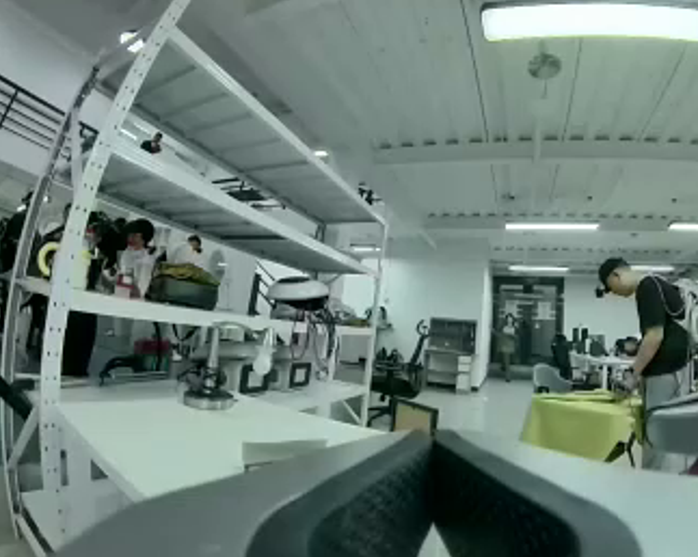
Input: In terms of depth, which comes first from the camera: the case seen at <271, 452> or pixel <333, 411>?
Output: case seen at <271, 452>
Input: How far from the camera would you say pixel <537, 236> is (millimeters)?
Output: 4322
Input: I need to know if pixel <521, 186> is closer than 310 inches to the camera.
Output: Yep.
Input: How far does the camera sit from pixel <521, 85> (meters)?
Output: 1.961
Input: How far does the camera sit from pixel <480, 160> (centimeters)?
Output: 273.4
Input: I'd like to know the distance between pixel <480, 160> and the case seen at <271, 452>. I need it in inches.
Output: 114.9
